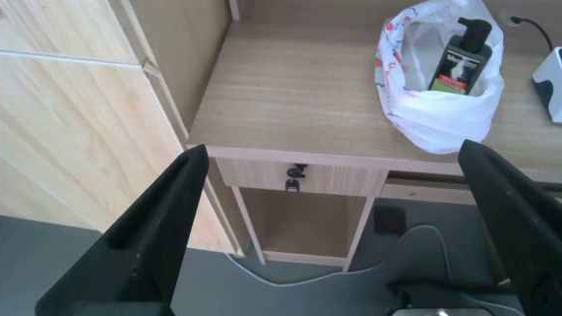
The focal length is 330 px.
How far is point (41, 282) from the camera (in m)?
1.093
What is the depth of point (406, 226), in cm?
117.9
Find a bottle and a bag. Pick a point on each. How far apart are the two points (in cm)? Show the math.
Bottle: pixel (467, 53), depth ≈ 46.7 cm
Bag: pixel (441, 118), depth ≈ 43.5 cm
Difference across the image ≈ 11.1 cm
Depth difference = 46.7 - 43.5 = 3.2 cm
Straight-line distance = √(difference across the image² + depth difference²) = √(11.1² + 3.2²) = 11.6 cm
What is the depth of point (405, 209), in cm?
122.1
